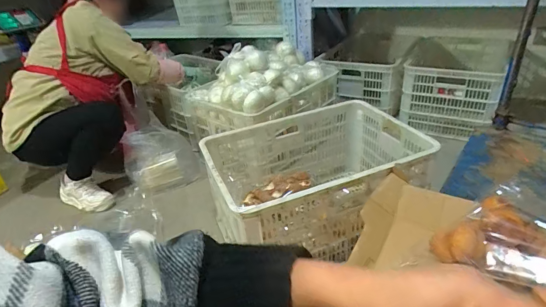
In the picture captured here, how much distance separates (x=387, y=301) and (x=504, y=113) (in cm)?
125.6

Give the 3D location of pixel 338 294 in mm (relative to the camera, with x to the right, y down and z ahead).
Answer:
(42, 91, 219)

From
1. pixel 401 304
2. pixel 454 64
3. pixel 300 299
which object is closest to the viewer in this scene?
pixel 401 304

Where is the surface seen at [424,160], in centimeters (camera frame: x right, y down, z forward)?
(41.9, 2.0, 94.9)

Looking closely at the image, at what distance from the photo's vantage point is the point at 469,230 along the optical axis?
0.684 metres

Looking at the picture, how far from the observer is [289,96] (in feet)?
4.347

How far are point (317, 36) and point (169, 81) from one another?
746 mm

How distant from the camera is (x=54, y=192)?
58.92 inches

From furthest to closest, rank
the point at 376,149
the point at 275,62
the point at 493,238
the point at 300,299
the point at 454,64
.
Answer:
the point at 454,64, the point at 275,62, the point at 376,149, the point at 493,238, the point at 300,299

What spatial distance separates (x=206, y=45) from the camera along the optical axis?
6.636 feet

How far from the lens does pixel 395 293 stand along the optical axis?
0.663 ft

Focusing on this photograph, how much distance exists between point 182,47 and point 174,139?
0.777 metres

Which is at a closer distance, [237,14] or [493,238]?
[493,238]

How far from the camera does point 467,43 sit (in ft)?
6.141

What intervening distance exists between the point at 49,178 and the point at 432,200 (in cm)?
149.5

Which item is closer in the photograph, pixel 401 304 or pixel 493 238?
pixel 401 304

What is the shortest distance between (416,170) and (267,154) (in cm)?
51.1

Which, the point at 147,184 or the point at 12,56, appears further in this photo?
the point at 12,56

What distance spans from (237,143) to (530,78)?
187.6 centimetres

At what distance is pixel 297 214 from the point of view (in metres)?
0.849

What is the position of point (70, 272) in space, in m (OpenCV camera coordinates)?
(-0.141, 0.083, 0.239)

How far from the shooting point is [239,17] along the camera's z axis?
5.737ft

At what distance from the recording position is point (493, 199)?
720mm
